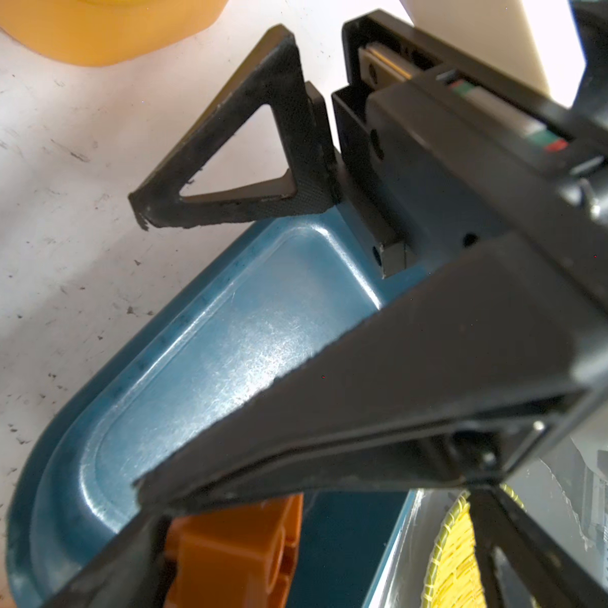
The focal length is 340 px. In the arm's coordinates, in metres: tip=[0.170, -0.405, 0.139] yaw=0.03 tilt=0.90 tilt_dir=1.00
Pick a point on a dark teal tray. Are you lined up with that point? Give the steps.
Dark teal tray: at (211, 357)
Going straight down, the gripper lands at: (195, 439)
Error right in the image ≈ 0.005 m
Error up in the image ≈ 0.042 m
Image right, in the arm's axes = (cos(yaw), sin(yaw)) = (cos(0.03), sin(0.03)) = (1.000, 0.030)
Image up, in the arm's axes = (-sin(yaw), cos(yaw)) = (-0.030, 1.000)
Move = error right * image right + error up * image up = 0.005 * (1.000, 0.030) + 0.042 * (-0.030, 1.000) = (0.004, 0.042) m
Target = tip + move = (0.170, -0.405) + (0.004, 0.042) = (0.174, -0.363) m
Length of the move = sqrt(0.004^2 + 0.042^2) = 0.042 m
Lined up (within 0.02 m)? 0.042 >= 0.02, so no
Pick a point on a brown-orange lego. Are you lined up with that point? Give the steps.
Brown-orange lego: at (231, 553)
Going straight down, the gripper lands at: (195, 439)
Error right in the image ≈ -0.028 m, ignoring height (the point only appears right of the landing spot because of the viewpoint)
Error up in the image ≈ -0.005 m
Image right, in the arm's axes = (cos(yaw), sin(yaw)) = (cos(0.03), sin(0.03)) = (1.000, 0.030)
Image up, in the arm's axes = (-sin(yaw), cos(yaw)) = (-0.030, 1.000)
Move = error right * image right + error up * image up = -0.028 * (1.000, 0.030) + (-0.005) * (-0.030, 1.000) = (-0.028, -0.006) m
Target = tip + move = (0.170, -0.405) + (-0.028, -0.006) = (0.142, -0.411) m
Length of the move = sqrt((-0.028)^2 + (-0.006)^2) = 0.029 m
Lined up (within 0.02 m)? 0.029 >= 0.02, so no
